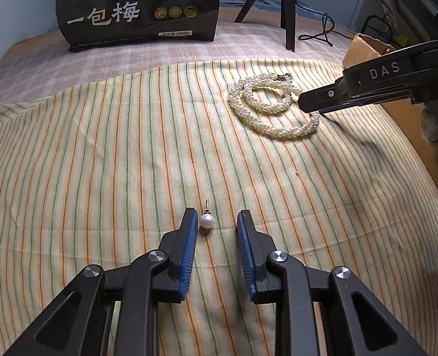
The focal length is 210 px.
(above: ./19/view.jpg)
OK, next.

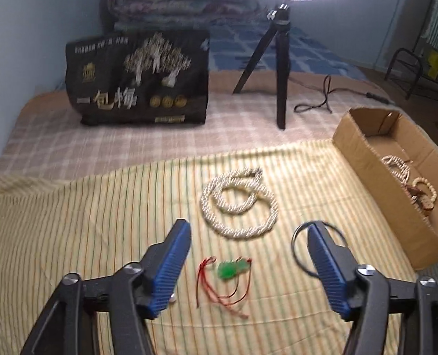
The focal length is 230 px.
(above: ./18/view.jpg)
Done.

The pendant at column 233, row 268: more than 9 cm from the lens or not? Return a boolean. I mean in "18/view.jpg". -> True
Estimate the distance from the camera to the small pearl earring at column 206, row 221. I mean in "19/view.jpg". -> 12.5 cm.
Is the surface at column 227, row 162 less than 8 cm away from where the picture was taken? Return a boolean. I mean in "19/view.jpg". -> False
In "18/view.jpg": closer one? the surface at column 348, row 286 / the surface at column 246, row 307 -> The surface at column 348, row 286.
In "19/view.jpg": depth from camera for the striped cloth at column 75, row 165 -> 13.1 cm.
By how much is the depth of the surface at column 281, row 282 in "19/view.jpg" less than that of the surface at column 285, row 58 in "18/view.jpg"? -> 24.3 cm.
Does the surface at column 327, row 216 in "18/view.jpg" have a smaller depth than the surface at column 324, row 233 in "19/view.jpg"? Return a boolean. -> False
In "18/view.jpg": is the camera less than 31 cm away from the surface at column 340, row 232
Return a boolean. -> True
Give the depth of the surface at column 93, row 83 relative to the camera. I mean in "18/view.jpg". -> 29.1 cm.
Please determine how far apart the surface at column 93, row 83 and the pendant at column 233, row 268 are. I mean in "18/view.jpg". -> 32.3 cm.
